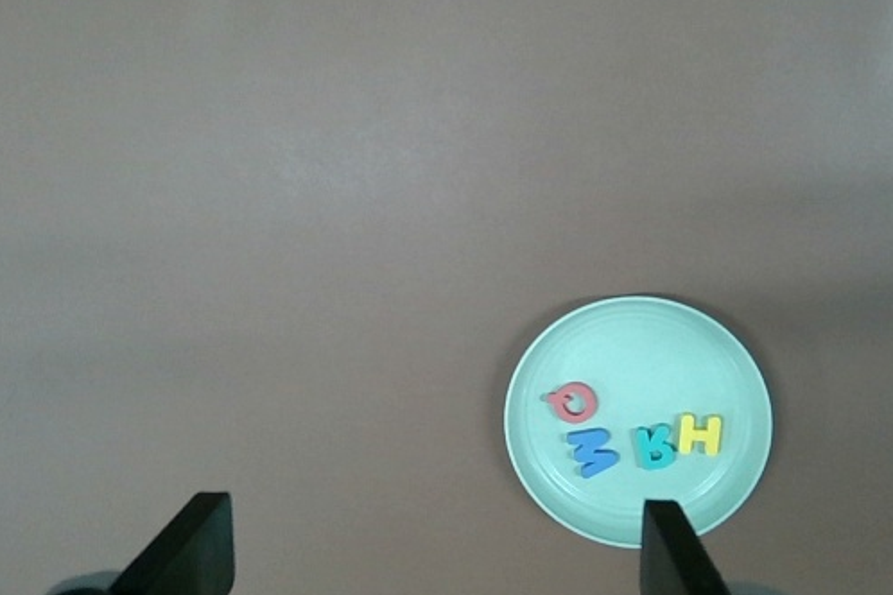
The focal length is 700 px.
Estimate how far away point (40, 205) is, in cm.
60.5
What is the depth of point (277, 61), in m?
0.56
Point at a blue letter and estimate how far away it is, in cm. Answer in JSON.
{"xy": [594, 459], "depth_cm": 55.4}
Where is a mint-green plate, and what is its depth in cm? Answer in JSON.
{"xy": [650, 361], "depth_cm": 54.3}
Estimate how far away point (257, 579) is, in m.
0.62
